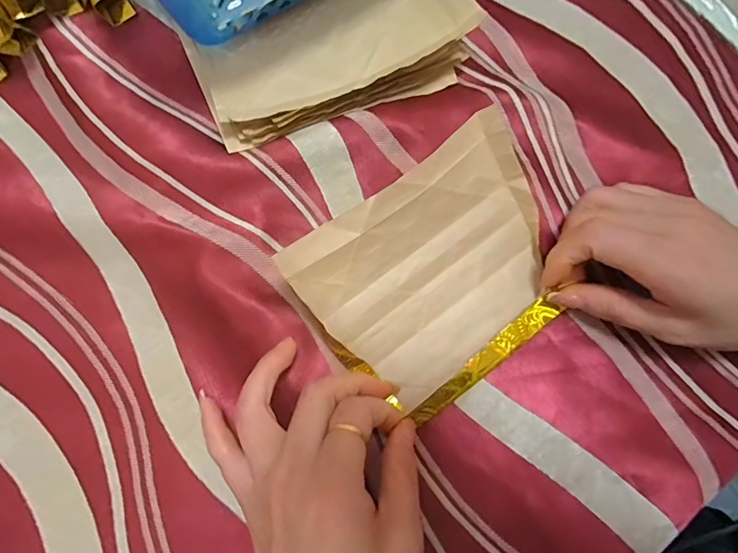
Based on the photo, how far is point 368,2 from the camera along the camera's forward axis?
0.285 m

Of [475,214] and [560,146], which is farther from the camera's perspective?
[560,146]

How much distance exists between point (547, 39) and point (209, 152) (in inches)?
8.94

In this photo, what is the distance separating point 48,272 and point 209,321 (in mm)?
98

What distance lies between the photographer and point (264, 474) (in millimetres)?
202

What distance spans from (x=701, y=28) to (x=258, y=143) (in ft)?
0.969

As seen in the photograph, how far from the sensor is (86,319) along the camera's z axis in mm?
254

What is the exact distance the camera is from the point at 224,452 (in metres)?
0.219

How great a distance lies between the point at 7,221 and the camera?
10.20 inches

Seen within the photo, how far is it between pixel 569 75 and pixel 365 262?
0.605 feet

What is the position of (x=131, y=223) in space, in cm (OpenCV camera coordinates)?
(-13.6, -3.0, 25.8)

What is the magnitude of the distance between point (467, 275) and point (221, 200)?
14.7 cm

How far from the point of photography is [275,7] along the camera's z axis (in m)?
0.269

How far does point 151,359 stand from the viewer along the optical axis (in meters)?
0.252

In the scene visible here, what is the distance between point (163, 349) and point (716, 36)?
0.395 metres

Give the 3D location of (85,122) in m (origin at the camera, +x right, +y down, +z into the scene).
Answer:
(-0.169, -0.092, 0.267)

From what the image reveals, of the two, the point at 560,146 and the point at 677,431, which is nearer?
the point at 677,431

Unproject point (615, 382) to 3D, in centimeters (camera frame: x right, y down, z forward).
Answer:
(13.6, 5.9, 26.2)

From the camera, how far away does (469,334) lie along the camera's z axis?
0.263m

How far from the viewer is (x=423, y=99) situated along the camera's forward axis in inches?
11.20
